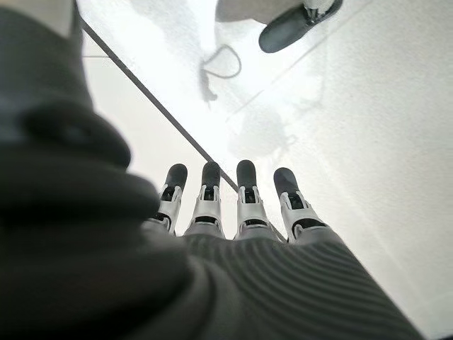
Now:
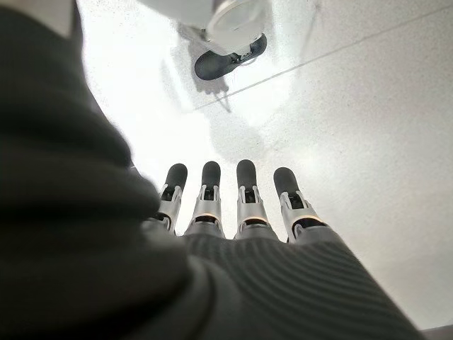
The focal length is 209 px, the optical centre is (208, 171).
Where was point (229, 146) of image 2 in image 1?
[309, 114]
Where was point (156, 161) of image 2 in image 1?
[231, 156]
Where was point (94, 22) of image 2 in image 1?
[143, 34]
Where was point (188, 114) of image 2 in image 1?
[257, 94]
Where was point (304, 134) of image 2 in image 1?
[394, 73]
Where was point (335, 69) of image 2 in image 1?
out of view
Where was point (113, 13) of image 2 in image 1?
[160, 17]
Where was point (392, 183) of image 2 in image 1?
out of view
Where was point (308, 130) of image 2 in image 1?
[399, 67]
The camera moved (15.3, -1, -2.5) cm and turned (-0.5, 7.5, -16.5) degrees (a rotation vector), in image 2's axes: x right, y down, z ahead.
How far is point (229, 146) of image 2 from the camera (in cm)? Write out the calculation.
Same point in image 1: (309, 114)
Lens distortion: small
Corrected for the turn = (309, 114) rotated by (0.5, -7.5, 16.5) degrees = (289, 141)
Disparity in x = 289 - 229 = 60 px
Pixels from centre = 289 - 208 = 81 px
Depth = (focal length · move right - pixels from centre · move ahead) / disparity = (209 · 15.3 - 81 · (-2.5)) / 60 = (3197.7 - (-202.5)) / 60 = 3400.2 / 60 = 56.7 cm
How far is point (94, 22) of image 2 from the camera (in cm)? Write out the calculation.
Same point in image 1: (143, 34)
Lens distortion: small
Corrected for the turn = (143, 34) rotated by (0.5, -7.5, 16.5) degrees = (156, 9)
Disparity in x = 156 - 94 = 62 px
Pixels from centre = 156 - 208 = -52 px
Depth = (focal length · move right - pixels from centre · move ahead) / disparity = (209 · 15.3 - (-52) · (-2.5)) / 62 = (3197.7 - 130) / 62 = 3067.7 / 62 = 49.5 cm
